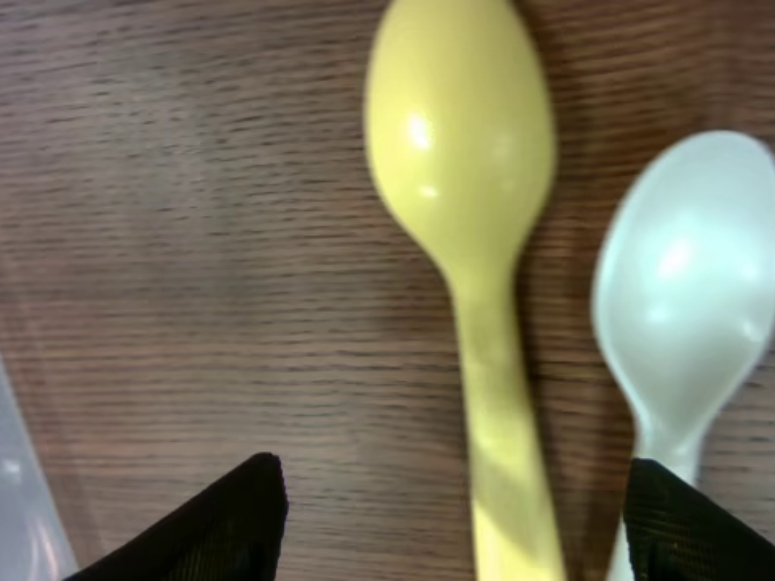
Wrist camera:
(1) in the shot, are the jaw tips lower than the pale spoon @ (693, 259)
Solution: yes
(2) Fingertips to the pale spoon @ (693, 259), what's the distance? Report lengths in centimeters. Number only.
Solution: 5.9
